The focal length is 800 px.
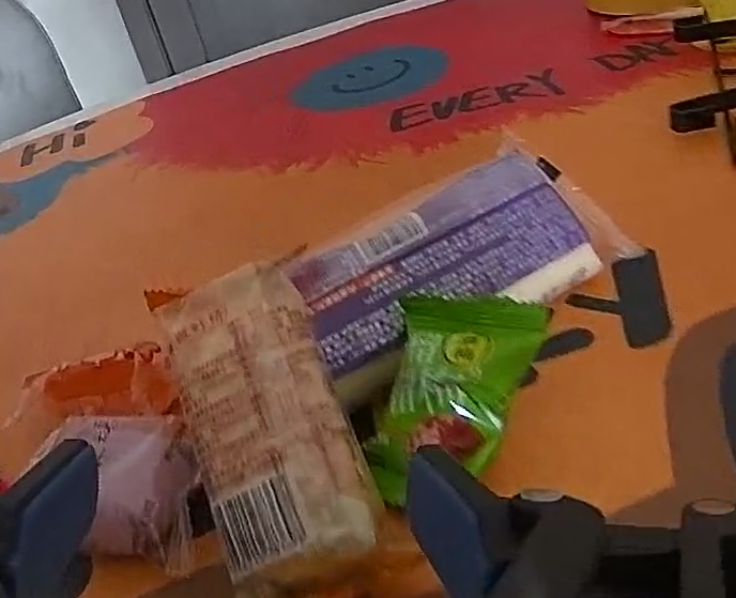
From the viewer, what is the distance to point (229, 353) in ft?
0.67

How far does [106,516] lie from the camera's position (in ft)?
0.66

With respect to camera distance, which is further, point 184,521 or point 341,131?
point 341,131

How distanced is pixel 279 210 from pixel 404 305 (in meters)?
0.15

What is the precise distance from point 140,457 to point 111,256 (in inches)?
6.79

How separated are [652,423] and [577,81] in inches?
9.28

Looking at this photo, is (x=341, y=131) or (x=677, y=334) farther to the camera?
(x=341, y=131)

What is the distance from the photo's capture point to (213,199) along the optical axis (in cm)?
38.3

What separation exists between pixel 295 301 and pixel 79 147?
1.133ft

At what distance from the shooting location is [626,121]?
1.150 feet

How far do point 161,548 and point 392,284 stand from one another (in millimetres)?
100

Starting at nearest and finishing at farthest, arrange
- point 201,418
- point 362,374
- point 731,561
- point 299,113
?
1. point 731,561
2. point 201,418
3. point 362,374
4. point 299,113

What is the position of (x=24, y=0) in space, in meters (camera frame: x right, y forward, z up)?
(-0.829, 1.736, 0.737)

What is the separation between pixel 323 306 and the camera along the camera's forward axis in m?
0.23

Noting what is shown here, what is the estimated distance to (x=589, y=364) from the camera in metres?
0.24

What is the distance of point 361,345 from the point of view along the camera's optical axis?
22.9cm

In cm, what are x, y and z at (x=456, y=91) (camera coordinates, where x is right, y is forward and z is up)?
(4.9, 42.0, 11.1)

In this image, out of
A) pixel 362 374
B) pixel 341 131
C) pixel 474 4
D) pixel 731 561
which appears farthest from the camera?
pixel 474 4

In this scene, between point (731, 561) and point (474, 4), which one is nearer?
point (731, 561)

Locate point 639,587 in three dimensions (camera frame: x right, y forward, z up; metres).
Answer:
(0.034, 0.089, -0.035)

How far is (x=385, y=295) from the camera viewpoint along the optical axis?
9.24 inches

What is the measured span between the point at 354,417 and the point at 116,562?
0.267 ft

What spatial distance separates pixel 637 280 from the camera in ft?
0.86
